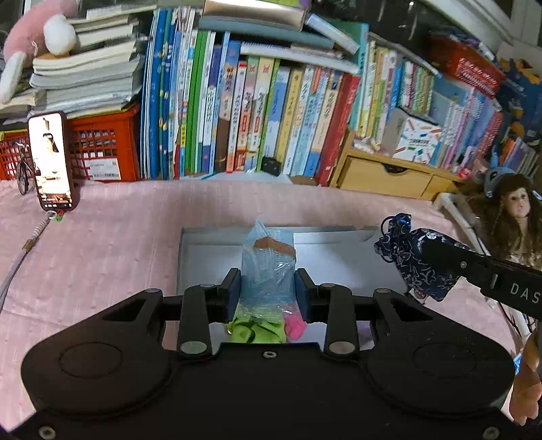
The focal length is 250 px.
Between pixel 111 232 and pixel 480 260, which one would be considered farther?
pixel 111 232

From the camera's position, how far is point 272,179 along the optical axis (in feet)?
1.634

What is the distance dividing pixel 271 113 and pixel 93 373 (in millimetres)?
454

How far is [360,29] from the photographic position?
0.333 m

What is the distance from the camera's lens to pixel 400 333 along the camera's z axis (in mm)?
60

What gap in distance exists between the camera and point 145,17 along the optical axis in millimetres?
251

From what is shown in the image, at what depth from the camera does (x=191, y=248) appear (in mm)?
320

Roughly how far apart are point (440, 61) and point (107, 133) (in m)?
0.733

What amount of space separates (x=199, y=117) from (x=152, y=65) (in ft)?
0.408

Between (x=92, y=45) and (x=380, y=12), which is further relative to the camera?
(x=380, y=12)

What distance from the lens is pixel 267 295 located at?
13.3cm

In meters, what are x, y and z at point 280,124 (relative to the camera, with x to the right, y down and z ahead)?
(0.020, -0.167, 0.453)

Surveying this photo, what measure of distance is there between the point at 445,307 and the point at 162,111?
0.556 meters

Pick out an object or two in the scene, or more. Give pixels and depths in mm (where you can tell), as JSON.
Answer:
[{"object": "pouch", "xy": [411, 257], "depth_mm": 190}, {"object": "red crate", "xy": [101, 149], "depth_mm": 344}, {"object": "light blue plastic packet", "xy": [269, 267], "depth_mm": 143}, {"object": "open grey-white box", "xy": [210, 257], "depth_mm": 317}, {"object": "doll", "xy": [515, 216]}, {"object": "pink plush", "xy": [40, 30]}]

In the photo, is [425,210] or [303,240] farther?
[425,210]

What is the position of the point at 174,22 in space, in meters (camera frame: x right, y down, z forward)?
(-0.131, -0.263, 0.256)

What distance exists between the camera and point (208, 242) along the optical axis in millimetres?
328

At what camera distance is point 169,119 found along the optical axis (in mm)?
362
